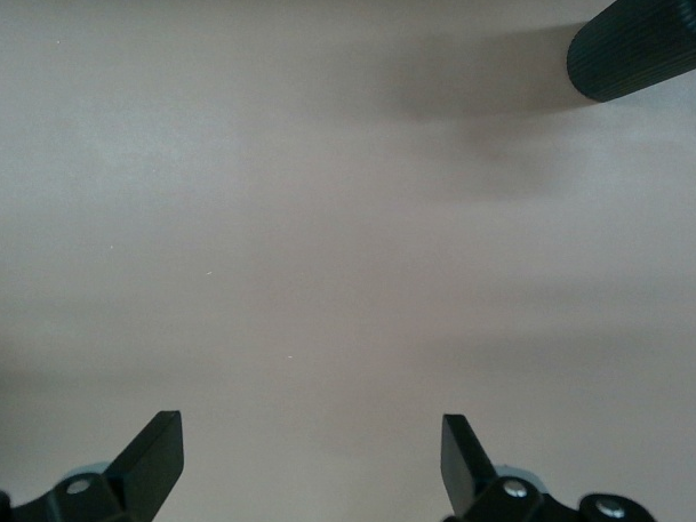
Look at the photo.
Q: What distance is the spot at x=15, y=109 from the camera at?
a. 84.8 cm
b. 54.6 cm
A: b. 54.6 cm
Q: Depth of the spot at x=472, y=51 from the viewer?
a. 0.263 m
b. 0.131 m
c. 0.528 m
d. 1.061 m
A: c. 0.528 m
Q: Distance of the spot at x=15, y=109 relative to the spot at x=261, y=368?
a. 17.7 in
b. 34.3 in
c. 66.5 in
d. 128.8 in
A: a. 17.7 in
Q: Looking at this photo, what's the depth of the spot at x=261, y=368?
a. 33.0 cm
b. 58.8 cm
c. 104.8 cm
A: b. 58.8 cm
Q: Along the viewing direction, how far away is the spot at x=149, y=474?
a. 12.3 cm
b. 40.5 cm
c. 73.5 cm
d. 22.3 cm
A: a. 12.3 cm
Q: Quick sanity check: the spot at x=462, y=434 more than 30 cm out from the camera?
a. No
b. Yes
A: a. No
